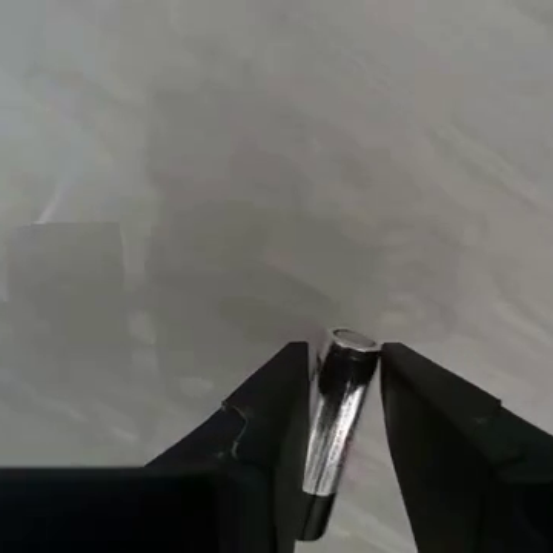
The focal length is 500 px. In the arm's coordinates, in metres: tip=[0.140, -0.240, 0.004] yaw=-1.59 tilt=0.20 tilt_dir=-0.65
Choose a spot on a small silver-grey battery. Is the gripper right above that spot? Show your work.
Small silver-grey battery: at (341, 384)
Spot straight below the gripper: (344, 362)
Offset right in the image: about -0.001 m
Offset up in the image: about -0.005 m
Image right, in the arm's axes = (cos(yaw), sin(yaw)) = (cos(-1.59), sin(-1.59)) = (-0.019, -1.000)
Image up, in the arm's axes = (-sin(yaw), cos(yaw)) = (1.000, -0.019)
Move = offset right * image right + offset up * image up = -0.001 * (-0.019, -1.000) + (-0.005) * (1.000, -0.019) = (-0.005, 0.001) m
New position = tip + move = (0.140, -0.240) + (-0.005, 0.001) = (0.135, -0.239) m
Length of the move = sqrt((-0.005)^2 + 0.001^2) = 0.005 m
Lined up (within 0.02 m)? 0.005 < 0.02, so yes
